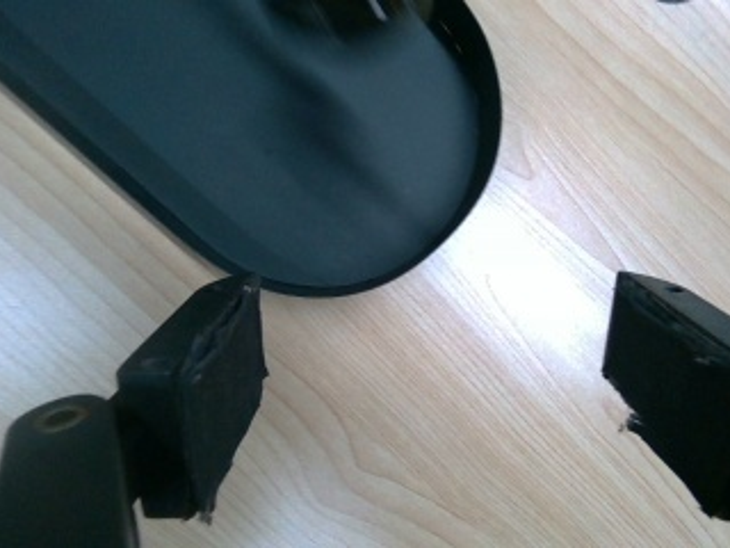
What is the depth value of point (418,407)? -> Somewhere near 24.0 centimetres.
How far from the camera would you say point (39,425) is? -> It's 6.3 centimetres away.
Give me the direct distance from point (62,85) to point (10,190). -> That's roughly 5.2 centimetres.
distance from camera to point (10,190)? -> About 22.7 centimetres.
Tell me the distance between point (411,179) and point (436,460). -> Just about 13.7 centimetres.
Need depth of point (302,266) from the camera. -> Roughly 23.3 centimetres from the viewpoint.
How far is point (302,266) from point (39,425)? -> 17.2 centimetres
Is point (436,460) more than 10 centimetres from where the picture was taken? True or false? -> True.
